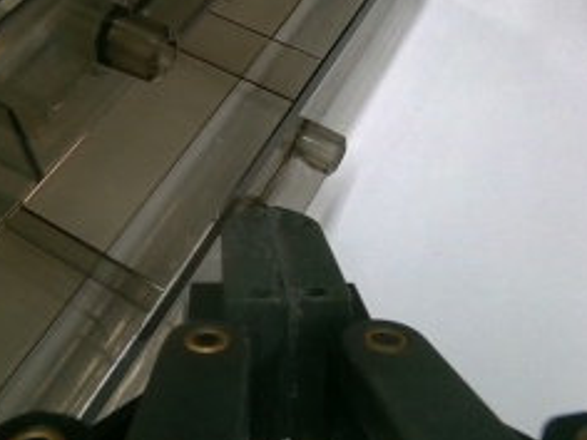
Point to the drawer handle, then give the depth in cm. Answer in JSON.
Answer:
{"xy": [319, 147], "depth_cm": 11.9}

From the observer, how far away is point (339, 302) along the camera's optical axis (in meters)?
0.075

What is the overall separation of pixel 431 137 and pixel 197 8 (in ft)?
0.279

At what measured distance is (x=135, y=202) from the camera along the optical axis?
120mm

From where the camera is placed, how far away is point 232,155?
0.444 ft

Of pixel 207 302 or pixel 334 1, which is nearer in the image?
pixel 207 302

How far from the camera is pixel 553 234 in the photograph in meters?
0.149

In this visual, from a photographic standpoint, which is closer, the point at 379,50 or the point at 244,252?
the point at 244,252

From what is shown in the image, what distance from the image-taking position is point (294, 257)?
0.275 feet

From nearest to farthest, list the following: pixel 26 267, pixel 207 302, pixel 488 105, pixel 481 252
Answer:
1. pixel 207 302
2. pixel 26 267
3. pixel 481 252
4. pixel 488 105

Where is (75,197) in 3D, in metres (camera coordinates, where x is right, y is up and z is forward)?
(-0.052, 0.005, 0.123)

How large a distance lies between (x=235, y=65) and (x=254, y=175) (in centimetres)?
4.8

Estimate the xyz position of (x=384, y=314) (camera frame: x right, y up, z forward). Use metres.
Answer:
(0.020, -0.022, 0.129)

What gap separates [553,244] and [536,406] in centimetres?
4.3

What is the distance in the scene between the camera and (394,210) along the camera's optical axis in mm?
143

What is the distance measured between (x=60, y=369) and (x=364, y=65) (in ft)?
0.397

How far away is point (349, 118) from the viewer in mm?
156

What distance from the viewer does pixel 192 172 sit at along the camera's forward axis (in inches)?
5.08
